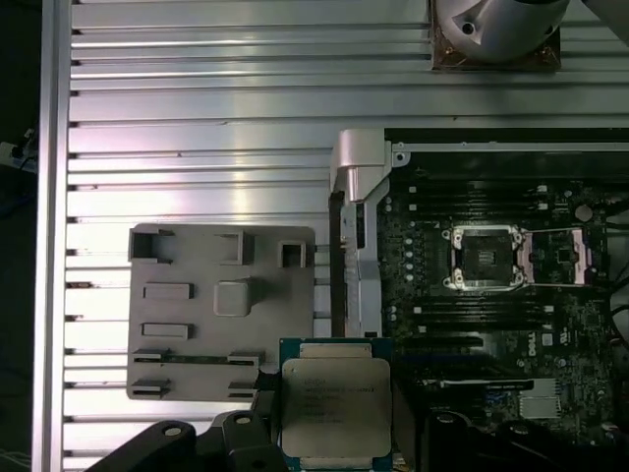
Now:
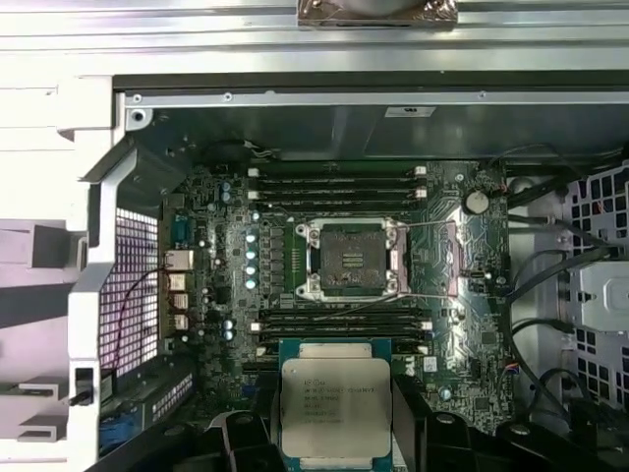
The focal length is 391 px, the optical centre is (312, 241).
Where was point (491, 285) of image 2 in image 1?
[594, 278]
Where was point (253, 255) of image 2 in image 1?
[411, 254]
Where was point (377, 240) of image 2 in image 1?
[505, 242]
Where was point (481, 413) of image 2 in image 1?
[587, 378]
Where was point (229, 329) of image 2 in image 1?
[393, 313]
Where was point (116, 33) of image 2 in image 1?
[285, 74]
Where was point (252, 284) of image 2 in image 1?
[411, 277]
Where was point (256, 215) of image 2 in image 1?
[412, 223]
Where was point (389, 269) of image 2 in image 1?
[515, 265]
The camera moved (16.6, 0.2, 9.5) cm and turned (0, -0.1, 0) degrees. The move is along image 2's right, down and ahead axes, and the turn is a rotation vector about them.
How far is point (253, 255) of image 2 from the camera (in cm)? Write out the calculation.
Match in image 1: (411, 254)
Lens distortion: small
With the camera's turn undone = (411, 254) rotated by (0, 0.1, 0) degrees = (412, 254)
Shift in x = 412 − 253 = 159 px
Pixels from centre = 412 − 312 = 100 px
Depth = (focal length × move right − pixels from centre × move ahead) / shift = (391 × 16.6 − 100 × 9.5) / 159 = (6490.6 − 950) / 159 = 5540.6 / 159 = 34.8 cm
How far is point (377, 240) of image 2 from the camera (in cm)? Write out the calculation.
Match in image 1: (505, 242)
Lens distortion: small
With the camera's turn undone = (505, 242) rotated by (0, 0.1, 0) degrees = (506, 242)
Shift in x = 506 − 377 = 129 px
Pixels from centre = 506 − 312 = 194 px
Depth = (focal length × move right − pixels from centre × move ahead) / shift = (391 × 16.6 − 194 × 9.5) / 129 = (6490.6 − 1843) / 129 = 4647.6 / 129 = 36.0 cm
